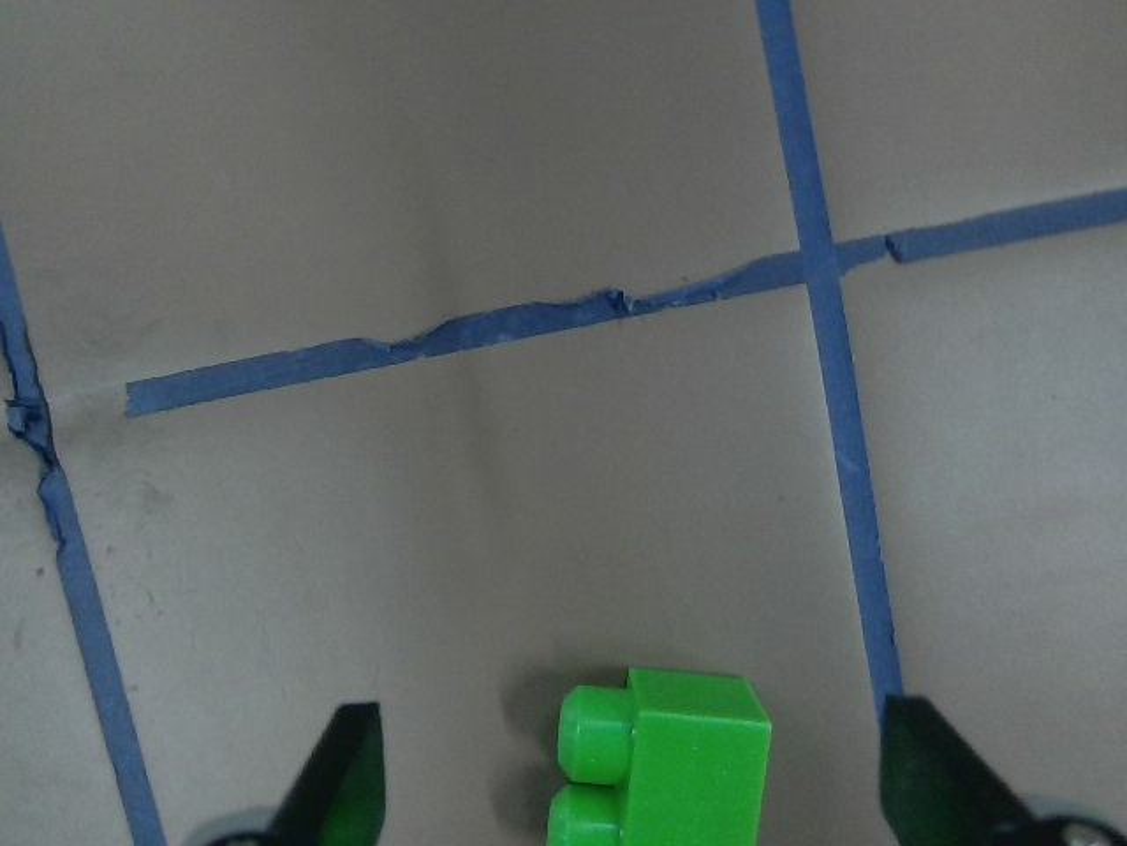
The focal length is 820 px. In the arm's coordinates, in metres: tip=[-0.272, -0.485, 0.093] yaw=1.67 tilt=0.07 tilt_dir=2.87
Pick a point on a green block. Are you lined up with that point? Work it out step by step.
Green block: at (670, 767)
Spot straight below the gripper: (598, 596)
Error right in the picture ≈ 0.017 m
Error up in the picture ≈ -0.041 m
Picture right, in the arm's axes = (cos(yaw), sin(yaw)) = (cos(1.67), sin(1.67)) = (-0.099, 0.995)
Picture up, in the arm's axes = (-sin(yaw), cos(yaw)) = (-0.995, -0.099)
Move = error right × picture right + error up × picture up = 0.017 × (-0.099, 0.995) + (-0.041) × (-0.995, -0.099) = (0.039, 0.021) m
Target = tip + move = (-0.272, -0.485) + (0.039, 0.021) = (-0.233, -0.464) m
Length of the move = √(0.039² + 0.021²) = 0.044 m
Lined up (within 0.02 m)? 0.044 ≥ 0.02, so no
